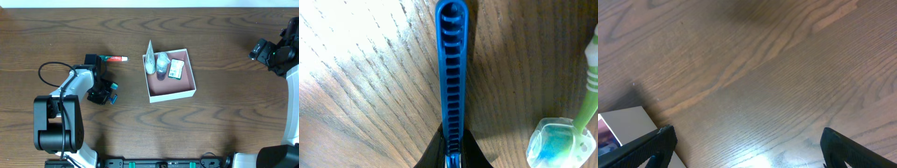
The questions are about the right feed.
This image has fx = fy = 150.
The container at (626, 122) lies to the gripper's left.
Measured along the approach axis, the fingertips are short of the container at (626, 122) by 159 mm.
